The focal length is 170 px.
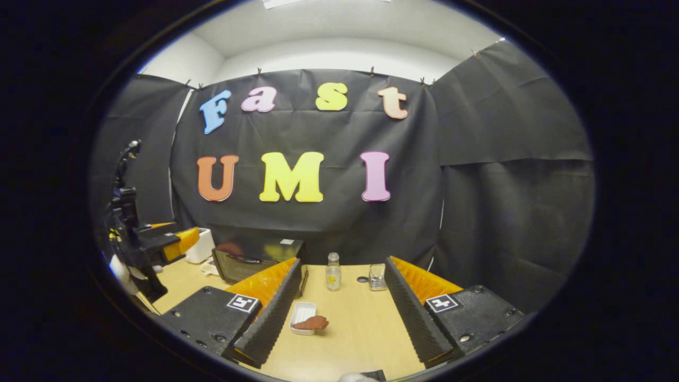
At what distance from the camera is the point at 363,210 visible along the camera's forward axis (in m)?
0.888

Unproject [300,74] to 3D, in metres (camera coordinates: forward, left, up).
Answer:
(0.804, 0.261, 0.900)

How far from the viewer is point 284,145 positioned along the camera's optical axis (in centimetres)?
84.6

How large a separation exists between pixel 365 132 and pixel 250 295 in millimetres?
934

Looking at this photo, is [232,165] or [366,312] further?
[232,165]

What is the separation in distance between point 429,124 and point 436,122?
0.055 meters

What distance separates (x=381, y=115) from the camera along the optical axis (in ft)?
2.849

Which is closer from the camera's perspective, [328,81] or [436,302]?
[436,302]

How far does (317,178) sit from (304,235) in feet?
1.173

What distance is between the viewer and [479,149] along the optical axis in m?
0.573

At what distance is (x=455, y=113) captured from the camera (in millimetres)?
683

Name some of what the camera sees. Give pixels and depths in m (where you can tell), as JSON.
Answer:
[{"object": "table", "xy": [361, 328]}, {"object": "oven", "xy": [254, 260], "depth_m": 0.474}, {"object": "small glass bottle", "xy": [333, 271]}, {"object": "small white tray", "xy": [303, 317], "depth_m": 0.382}, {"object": "small dark cap", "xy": [363, 279], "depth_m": 0.661}]

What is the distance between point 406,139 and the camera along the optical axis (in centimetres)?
86.4

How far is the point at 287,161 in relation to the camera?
857 mm

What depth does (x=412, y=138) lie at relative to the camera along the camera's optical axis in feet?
2.887

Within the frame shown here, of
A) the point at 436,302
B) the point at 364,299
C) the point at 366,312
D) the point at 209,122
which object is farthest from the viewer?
the point at 209,122

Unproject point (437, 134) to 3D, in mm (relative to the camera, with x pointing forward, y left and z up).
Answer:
(867, -607, 435)

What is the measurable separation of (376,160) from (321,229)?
51.6 centimetres
